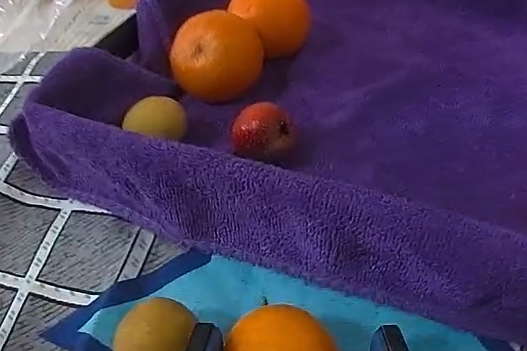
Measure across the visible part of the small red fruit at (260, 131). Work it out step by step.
Real span ≈ 2.3 cm
Edge pixels: (230, 131), (293, 131)
Span in the image = 293 - 230 = 63 px
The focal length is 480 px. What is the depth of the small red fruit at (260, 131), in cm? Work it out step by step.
Depth = focal length × real span / span in the image = 480 × 2.3 / 63 = 17.5 cm
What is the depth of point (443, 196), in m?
0.164
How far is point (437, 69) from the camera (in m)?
0.212
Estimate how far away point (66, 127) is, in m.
0.152
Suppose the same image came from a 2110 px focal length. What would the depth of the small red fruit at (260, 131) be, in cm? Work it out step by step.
Depth = focal length × real span / span in the image = 2110 × 2.3 / 63 = 77.0 cm
